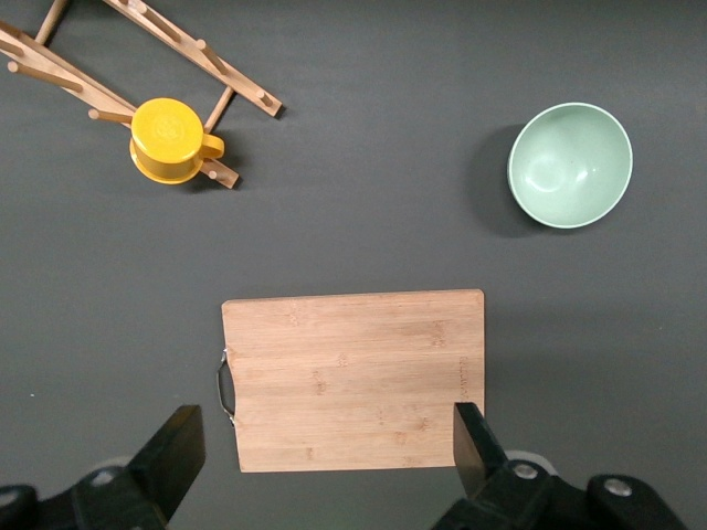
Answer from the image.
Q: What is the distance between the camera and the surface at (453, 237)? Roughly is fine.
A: 53 centimeters.
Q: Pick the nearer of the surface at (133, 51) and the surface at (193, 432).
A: The surface at (193, 432).
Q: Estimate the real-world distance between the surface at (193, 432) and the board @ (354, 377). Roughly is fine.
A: 42 centimeters.
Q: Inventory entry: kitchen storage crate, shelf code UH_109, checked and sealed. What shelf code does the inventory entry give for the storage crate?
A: UH_109
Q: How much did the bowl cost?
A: Can't tell from the photo.
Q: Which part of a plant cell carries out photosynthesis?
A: The chloroplast.
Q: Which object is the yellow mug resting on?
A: The yellow mug is on the wooden rack.
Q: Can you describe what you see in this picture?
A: A yellow mug on a wooden rack, a pale green bowl and a wooden cutting board with a metal handle sit on a dark grey surface, with two black gripper fingers at the bottom edge.
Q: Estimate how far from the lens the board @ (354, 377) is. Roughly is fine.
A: 55 centimeters.
